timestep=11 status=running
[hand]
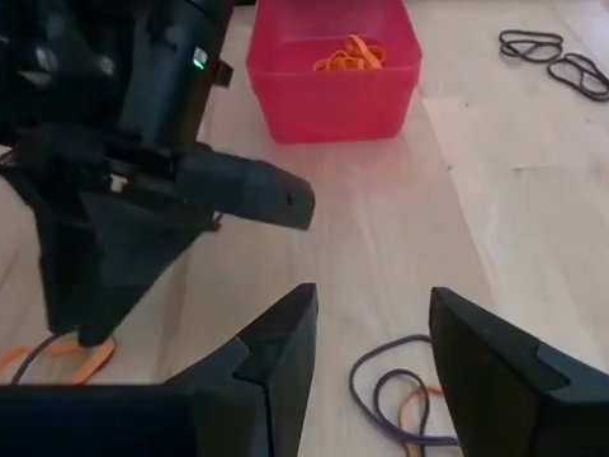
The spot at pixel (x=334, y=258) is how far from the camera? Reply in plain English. Its depth is about 26.5 centimetres.
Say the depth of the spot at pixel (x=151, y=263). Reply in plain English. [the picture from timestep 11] Somewhere near 19.4 centimetres.
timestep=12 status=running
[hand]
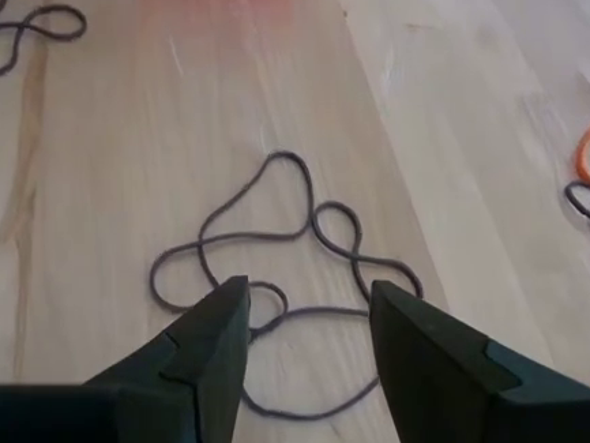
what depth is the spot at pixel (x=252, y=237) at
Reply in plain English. About 20.9 centimetres.
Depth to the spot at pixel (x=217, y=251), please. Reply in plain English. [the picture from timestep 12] Somewhere near 20.2 centimetres.
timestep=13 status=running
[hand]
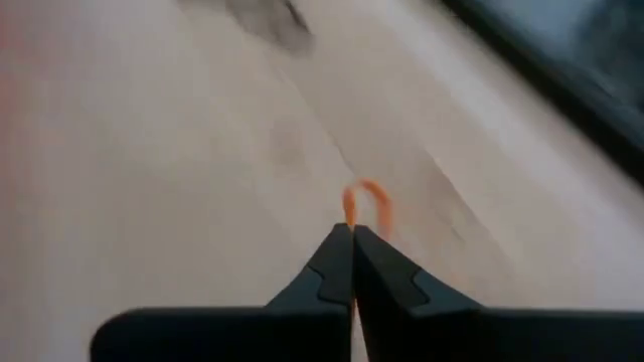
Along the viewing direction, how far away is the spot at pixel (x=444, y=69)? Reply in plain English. Around 22.3 centimetres.
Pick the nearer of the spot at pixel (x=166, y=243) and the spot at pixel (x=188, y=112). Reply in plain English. The spot at pixel (x=166, y=243) is closest.
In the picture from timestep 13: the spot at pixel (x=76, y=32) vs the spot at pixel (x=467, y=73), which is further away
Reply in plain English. The spot at pixel (x=467, y=73) is farther.
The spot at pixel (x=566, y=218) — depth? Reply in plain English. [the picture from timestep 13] That's 17.1 centimetres.
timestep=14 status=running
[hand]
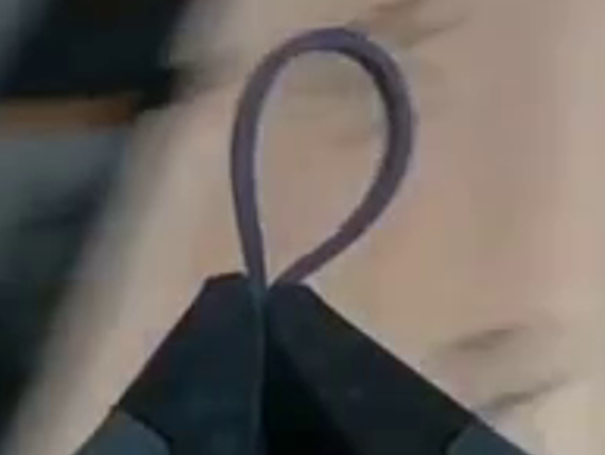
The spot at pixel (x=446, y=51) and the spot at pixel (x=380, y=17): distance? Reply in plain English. Looks like 4.7 centimetres.
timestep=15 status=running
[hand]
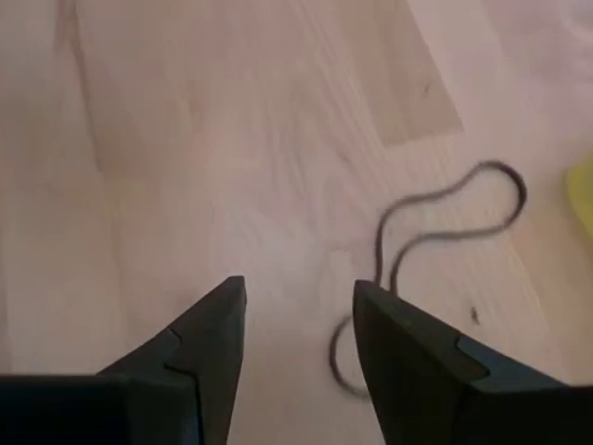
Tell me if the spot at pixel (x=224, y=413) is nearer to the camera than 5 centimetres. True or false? False.
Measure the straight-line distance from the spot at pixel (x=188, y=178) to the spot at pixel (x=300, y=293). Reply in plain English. The distance is about 7.6 centimetres.
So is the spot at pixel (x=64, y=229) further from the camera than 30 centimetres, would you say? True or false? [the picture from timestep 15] False.
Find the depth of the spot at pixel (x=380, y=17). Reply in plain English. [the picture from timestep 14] Its depth is about 51.6 centimetres.
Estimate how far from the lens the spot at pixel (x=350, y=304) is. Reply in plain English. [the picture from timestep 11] Maybe 24.4 centimetres.
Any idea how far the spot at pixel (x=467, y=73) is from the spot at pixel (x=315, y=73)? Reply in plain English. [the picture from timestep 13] ~10.7 centimetres
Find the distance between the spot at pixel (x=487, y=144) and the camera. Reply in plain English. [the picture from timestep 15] The camera is 22.1 centimetres from the spot at pixel (x=487, y=144).
